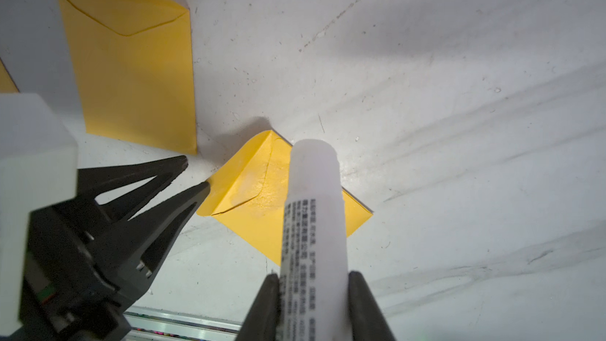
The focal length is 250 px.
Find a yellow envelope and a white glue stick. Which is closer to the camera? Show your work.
Yellow envelope: at (127, 28), depth: about 18.9 cm
White glue stick: at (314, 327), depth: about 6.8 cm
Compare the depths: 6.8 < 18.9
Closer: white glue stick
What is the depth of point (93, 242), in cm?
12.8
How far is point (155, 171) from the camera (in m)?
0.176
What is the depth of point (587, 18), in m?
0.145
